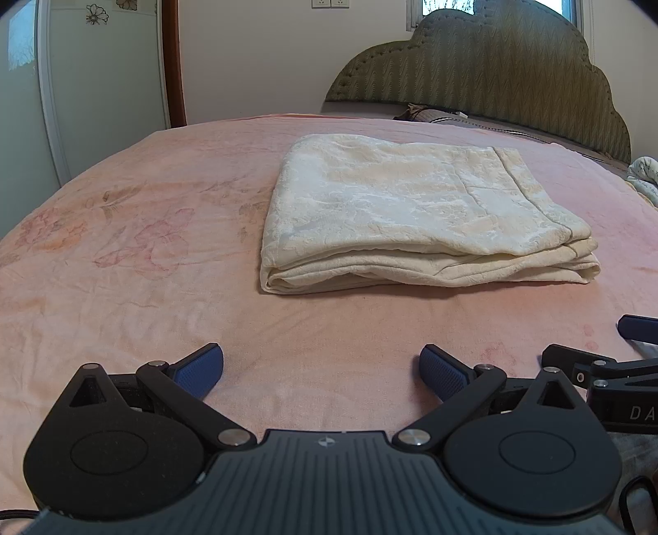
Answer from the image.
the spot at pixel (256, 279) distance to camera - 18.8cm
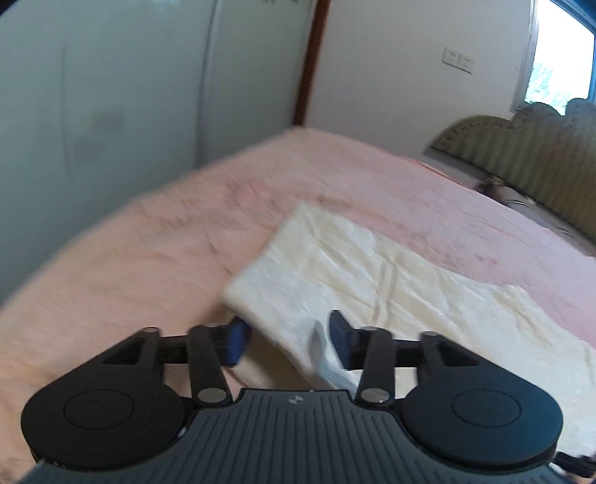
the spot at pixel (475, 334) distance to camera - 22.5cm
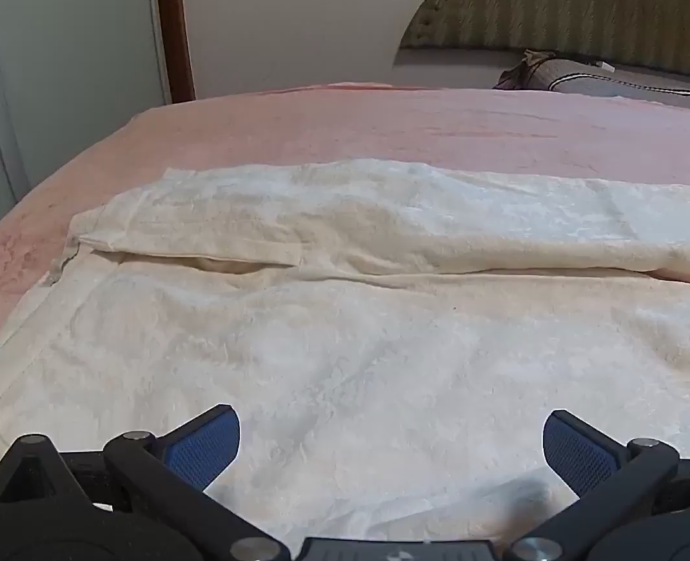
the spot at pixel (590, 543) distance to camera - 5.8cm
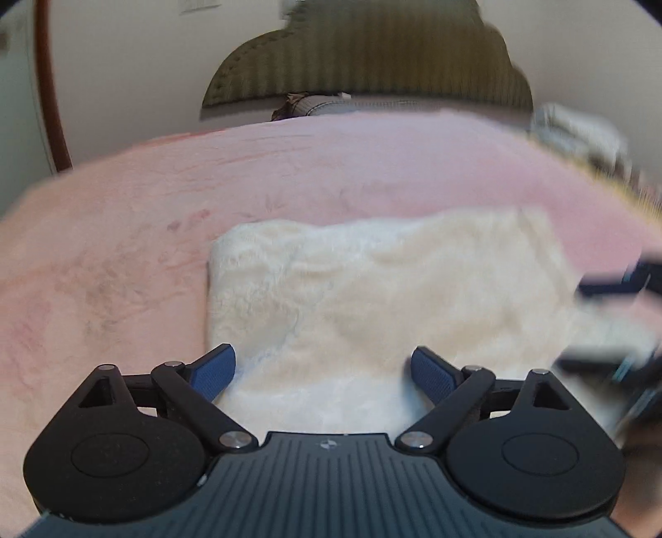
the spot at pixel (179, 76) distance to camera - 101.1cm
